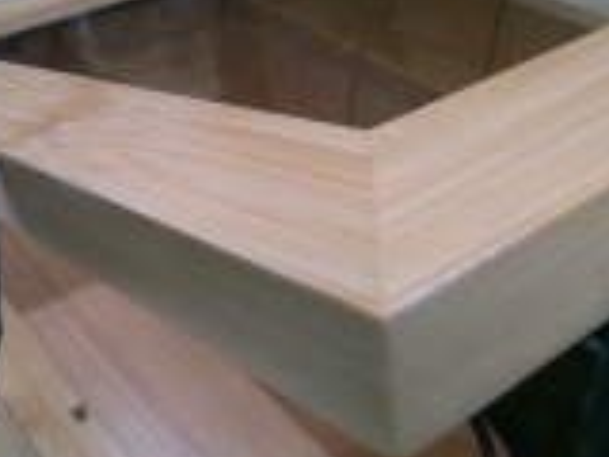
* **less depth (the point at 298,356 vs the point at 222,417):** point at 298,356
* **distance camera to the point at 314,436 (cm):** 23.3
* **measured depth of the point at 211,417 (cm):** 23.6
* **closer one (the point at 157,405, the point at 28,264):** point at 157,405
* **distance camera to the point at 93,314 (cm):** 26.3
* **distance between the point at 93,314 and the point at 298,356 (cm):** 20.2
